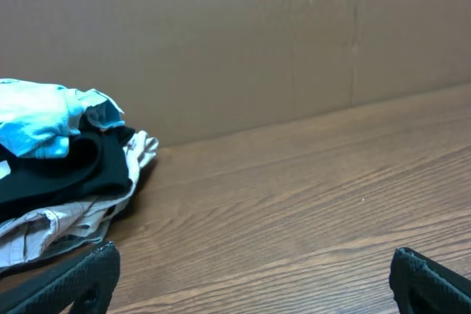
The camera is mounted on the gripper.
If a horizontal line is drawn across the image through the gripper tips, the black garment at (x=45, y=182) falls above it.
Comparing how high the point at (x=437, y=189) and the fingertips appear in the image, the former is higher.
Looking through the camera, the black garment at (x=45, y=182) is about 28.9 cm away.
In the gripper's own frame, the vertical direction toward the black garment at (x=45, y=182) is down.
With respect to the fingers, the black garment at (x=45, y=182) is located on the left.
